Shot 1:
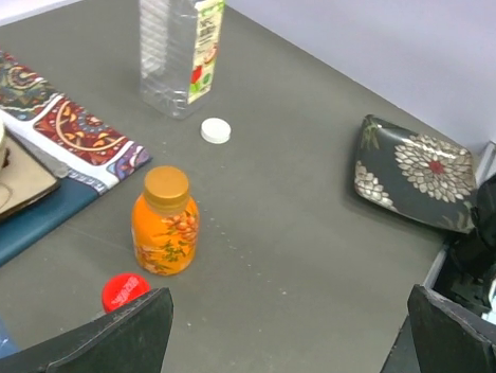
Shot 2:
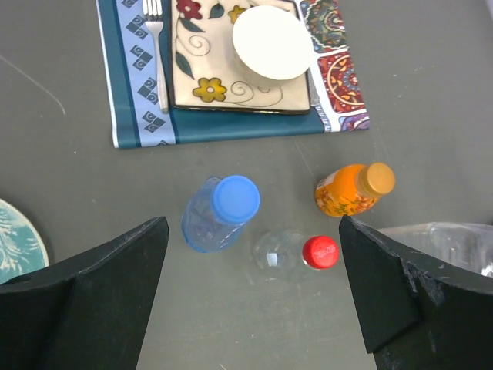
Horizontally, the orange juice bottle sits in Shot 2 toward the right.
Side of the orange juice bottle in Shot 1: left.
